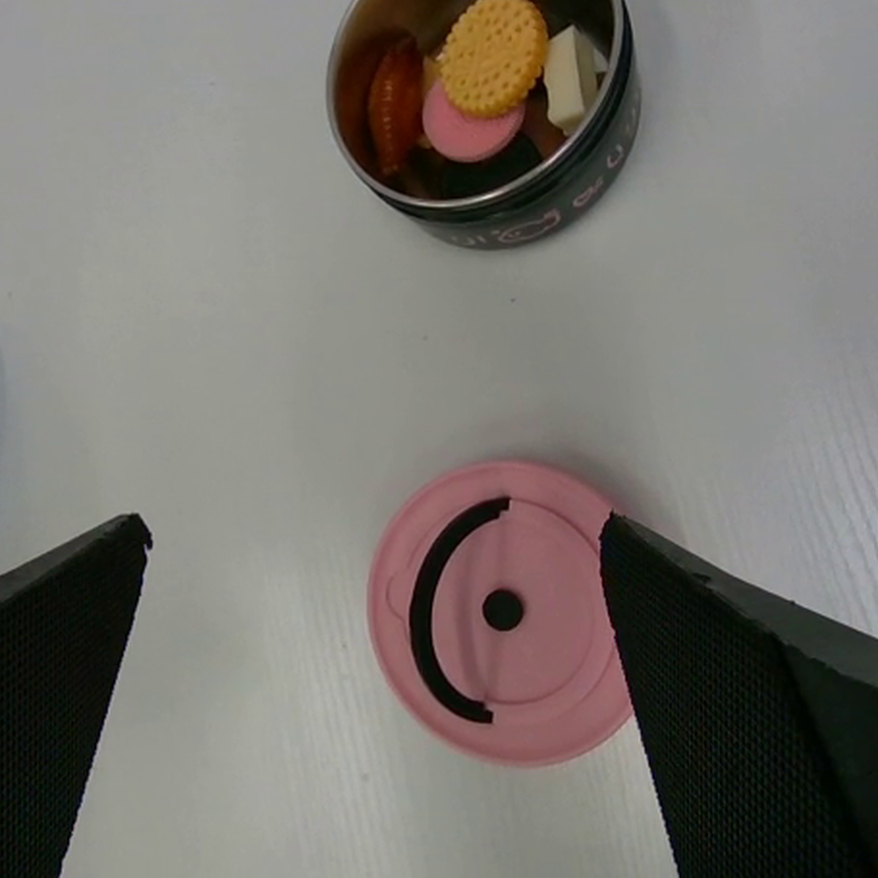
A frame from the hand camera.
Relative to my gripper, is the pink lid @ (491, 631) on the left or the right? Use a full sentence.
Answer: To center on the pink lid @ (491, 631), the arm must translate right.
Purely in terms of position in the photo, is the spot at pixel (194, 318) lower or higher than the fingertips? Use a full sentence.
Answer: The spot at pixel (194, 318) is higher in the photo.
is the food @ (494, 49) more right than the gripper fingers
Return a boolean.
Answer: True
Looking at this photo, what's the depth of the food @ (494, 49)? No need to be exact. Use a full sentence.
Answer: Relative to the camera, the food @ (494, 49) sits at a depth of 303 mm.
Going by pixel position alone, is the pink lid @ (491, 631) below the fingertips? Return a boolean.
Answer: True.
